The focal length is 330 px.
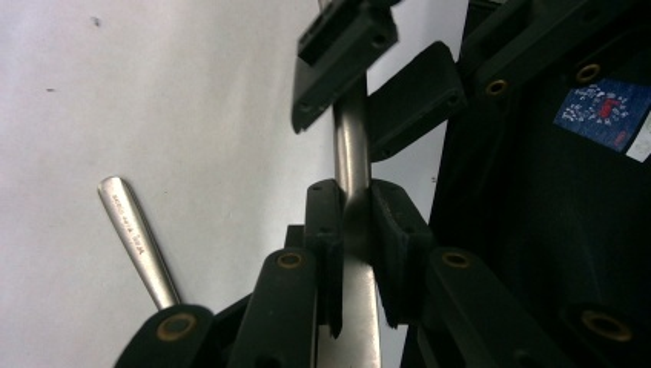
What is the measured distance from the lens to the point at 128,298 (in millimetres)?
153

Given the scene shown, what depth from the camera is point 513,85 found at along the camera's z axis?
94mm

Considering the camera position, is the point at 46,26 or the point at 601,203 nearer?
the point at 46,26

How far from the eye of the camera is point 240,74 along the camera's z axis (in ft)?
0.549

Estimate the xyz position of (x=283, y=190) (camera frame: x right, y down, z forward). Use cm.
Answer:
(-2.1, 0.3, 16.8)

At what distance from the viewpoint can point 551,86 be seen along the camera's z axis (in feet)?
0.736

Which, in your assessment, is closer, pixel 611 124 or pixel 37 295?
pixel 37 295

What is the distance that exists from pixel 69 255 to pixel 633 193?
302mm

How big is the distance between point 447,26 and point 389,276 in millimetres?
167

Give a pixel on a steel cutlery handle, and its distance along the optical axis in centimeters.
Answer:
[352,144], 9.1 centimeters

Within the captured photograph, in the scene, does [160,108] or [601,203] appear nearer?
[160,108]

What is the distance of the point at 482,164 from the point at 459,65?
0.499 feet

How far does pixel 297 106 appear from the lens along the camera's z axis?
9.0 cm

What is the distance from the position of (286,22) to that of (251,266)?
0.126 meters

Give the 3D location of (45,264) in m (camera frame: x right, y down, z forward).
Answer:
(-0.125, 0.036, 0.148)

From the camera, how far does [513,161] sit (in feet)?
0.757

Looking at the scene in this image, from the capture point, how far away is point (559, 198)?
0.211 m

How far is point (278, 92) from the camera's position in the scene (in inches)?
6.70
